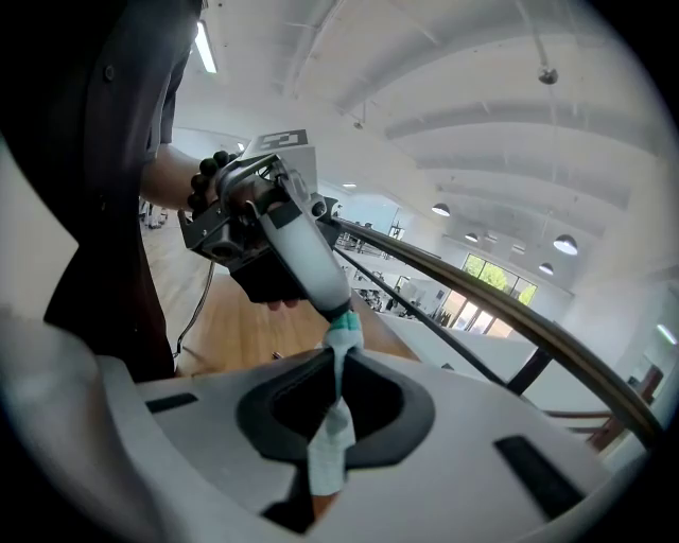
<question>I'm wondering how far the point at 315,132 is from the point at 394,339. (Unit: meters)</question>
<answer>Roughly 4.740 meters in a straight line.</answer>
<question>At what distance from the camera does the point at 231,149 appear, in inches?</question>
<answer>Around 127.6 inches.</answer>
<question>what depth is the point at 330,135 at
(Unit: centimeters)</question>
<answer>Around 346.4 centimeters.</answer>
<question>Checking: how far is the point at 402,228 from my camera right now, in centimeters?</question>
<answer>About 576.7 centimeters from the camera.</answer>
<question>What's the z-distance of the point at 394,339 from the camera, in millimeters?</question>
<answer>Looks like 496 millimeters.</answer>
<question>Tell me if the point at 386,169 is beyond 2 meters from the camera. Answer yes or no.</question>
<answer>yes</answer>
